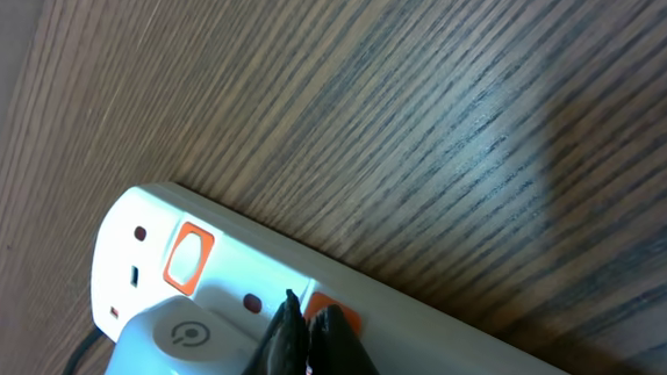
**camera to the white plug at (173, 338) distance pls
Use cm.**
9.0

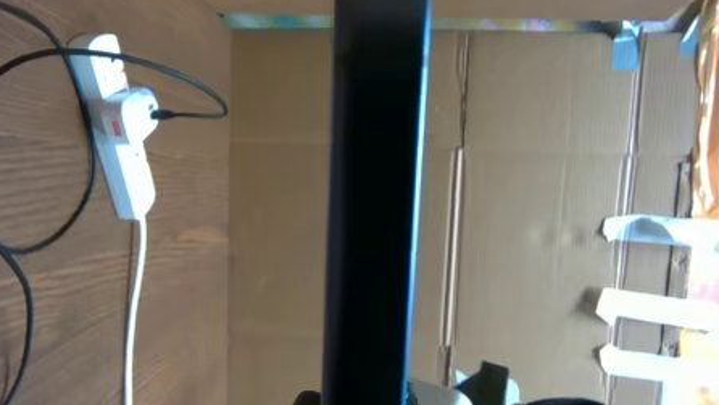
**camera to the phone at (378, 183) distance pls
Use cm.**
5.2

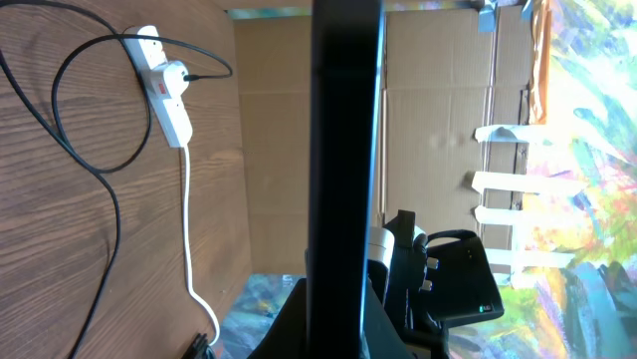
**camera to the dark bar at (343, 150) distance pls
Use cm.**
5.3

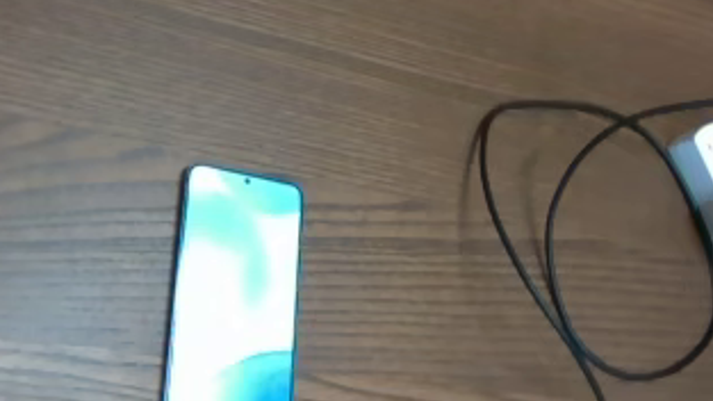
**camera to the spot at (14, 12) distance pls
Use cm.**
39.3

